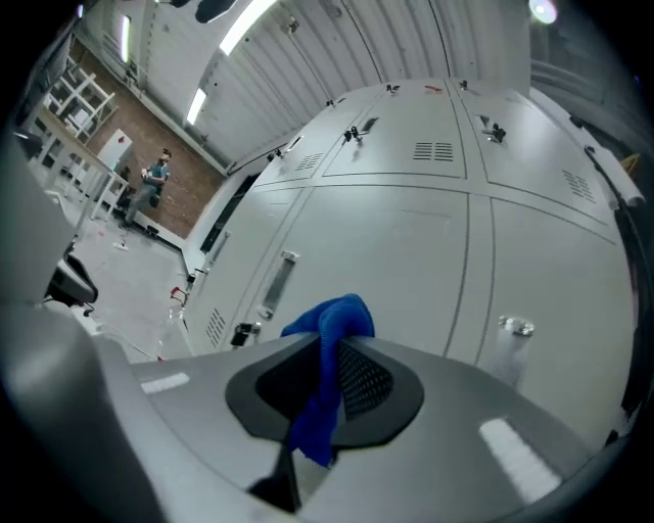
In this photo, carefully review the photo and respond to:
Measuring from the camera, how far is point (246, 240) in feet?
1.07

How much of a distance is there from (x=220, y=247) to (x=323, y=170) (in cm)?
34.6

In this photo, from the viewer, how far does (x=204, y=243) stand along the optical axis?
2.83 meters

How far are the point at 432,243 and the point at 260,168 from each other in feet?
12.29

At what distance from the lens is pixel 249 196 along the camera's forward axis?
0.43 m

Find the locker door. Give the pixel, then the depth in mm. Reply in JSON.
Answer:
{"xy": [409, 256], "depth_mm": 158}

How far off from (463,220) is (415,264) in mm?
82

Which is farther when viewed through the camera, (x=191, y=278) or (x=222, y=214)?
(x=222, y=214)

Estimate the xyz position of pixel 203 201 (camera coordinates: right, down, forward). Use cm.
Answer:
(-328.4, -151.8, 325.0)

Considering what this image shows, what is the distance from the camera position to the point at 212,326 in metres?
0.27

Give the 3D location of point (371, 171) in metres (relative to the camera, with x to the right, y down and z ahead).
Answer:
(0.073, -0.154, 0.241)

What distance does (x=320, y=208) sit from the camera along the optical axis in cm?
25.6

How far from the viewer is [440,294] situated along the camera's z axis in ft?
0.42

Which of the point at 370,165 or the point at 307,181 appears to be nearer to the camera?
the point at 370,165

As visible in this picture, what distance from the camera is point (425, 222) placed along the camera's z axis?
16.4 centimetres

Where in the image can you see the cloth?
(327, 379)

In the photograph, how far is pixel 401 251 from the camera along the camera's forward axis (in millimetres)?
165

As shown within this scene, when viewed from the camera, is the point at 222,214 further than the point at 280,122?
Yes

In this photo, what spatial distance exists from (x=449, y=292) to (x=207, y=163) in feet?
16.48
